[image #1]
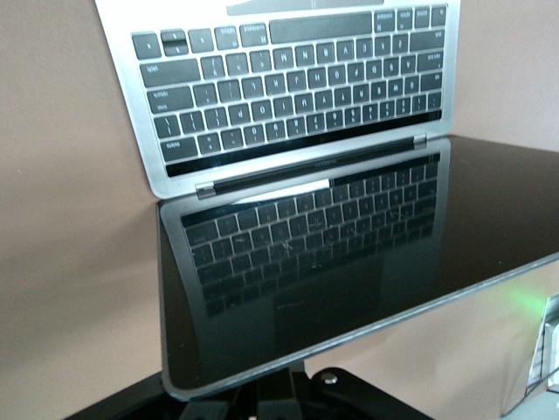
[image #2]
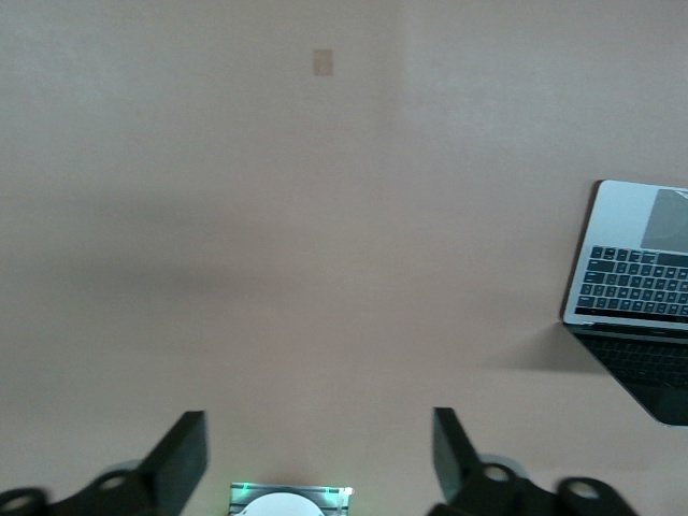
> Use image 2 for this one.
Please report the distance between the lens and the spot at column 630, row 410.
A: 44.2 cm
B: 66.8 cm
B: 66.8 cm
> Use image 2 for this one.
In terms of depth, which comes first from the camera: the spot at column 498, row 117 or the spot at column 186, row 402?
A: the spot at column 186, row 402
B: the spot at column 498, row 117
B: the spot at column 498, row 117
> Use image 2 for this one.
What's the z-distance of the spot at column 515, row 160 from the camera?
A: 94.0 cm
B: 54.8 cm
B: 54.8 cm
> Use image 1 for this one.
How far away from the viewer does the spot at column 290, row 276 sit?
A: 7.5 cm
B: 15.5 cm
B: 15.5 cm
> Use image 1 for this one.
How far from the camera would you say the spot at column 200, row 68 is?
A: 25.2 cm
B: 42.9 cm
A: 25.2 cm
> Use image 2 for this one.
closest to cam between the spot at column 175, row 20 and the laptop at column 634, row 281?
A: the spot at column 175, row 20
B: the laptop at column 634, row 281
A: the spot at column 175, row 20
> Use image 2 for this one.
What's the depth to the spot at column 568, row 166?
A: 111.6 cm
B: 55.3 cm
B: 55.3 cm
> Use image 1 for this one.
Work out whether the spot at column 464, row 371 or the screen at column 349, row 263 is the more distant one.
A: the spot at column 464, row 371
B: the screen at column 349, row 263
A: the spot at column 464, row 371
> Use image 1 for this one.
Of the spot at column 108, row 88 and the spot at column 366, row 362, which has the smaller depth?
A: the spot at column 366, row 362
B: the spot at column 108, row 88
B: the spot at column 108, row 88
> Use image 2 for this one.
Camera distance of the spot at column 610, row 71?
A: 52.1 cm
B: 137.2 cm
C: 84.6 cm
A: 52.1 cm
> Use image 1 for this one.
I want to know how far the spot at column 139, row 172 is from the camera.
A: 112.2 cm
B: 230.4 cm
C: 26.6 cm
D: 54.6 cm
C: 26.6 cm
